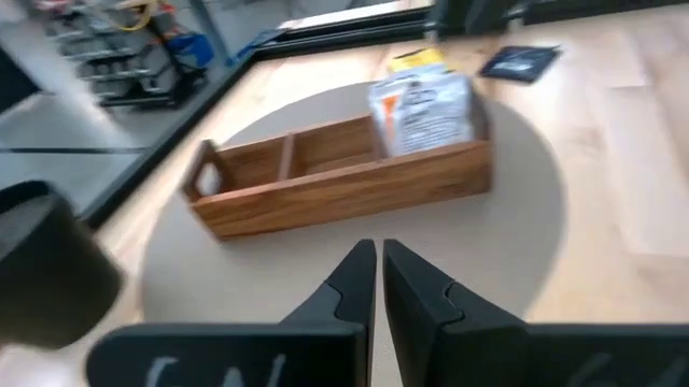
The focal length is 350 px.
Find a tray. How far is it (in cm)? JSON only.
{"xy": [314, 176], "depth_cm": 26.7}
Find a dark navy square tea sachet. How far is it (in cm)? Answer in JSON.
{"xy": [520, 62], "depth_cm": 38.9}
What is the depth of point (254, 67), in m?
0.601
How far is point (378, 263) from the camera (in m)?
0.251
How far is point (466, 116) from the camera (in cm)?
24.2
